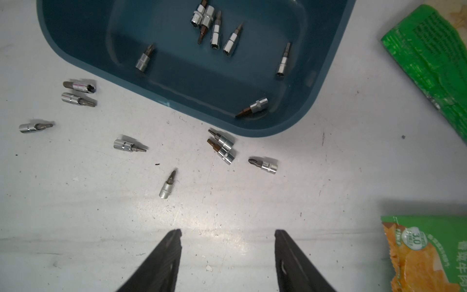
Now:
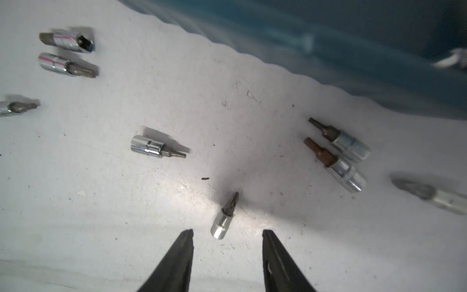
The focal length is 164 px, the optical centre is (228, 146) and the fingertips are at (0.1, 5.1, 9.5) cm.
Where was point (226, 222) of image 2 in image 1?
[168, 188]
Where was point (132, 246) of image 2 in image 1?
[109, 213]
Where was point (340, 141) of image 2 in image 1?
[220, 140]
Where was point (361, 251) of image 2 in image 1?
[241, 201]
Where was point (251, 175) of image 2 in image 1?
[182, 161]
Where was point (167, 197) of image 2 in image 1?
[134, 177]
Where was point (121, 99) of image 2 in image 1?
[109, 119]
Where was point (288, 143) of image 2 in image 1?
[200, 142]
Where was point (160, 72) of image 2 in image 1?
[133, 105]
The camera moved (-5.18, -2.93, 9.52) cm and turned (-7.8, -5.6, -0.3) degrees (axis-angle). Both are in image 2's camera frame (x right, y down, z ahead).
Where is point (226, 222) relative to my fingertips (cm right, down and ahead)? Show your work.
Same point in image 1: (168, 188)
Lens distortion: small
Without the rotation = (168, 188) rotated by (7.8, 5.6, 0.3) degrees = (187, 164)
Parallax in y = 164 − 222 = -58 px
Pixels from centre = 164 − 146 = 18 px
Depth = (focal length × move down − pixels from centre × move ahead) / parallax = (164 × (-2.93) − 18 × 9.52) / (-58) = (-480.52 − 171.36) / (-58) = -651.88 / (-58) = 11.2 cm
Right of the camera ≈ -0.1 cm
Down from the camera ≈ 4.9 cm
From the fingertips = (right, down, depth) − fingertips = (-0.1, 4.9, 11.2) − (0.1, 5.1, 9.5) = (-0.2, -0.2, 1.7) cm
Between the fingers? no
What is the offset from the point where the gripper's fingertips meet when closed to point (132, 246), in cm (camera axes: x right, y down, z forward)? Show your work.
Same point in image 1: (109, 213)
Lens distortion: small
Without the rotation = (109, 213) rotated by (7.8, 5.6, 0.3) degrees = (136, 184)
Parallax in y = 184 − 246 = -62 px
Pixels from centre = 184 − 146 = 38 px
Depth = (focal length × move down − pixels from centre × move ahead) / parallax = (164 × (-2.93) − 38 × 9.52) / (-62) = (-480.52 − 361.76) / (-62) = -842.28 / (-62) = 13.6 cm
Right of the camera ≈ -8.0 cm
Down from the camera ≈ 7.8 cm
From the fingertips = (right, down, depth) − fingertips = (-8.0, 7.8, 13.6) − (0.1, 5.1, 9.5) = (-8.1, 2.7, 4.1) cm
Between the fingers? no
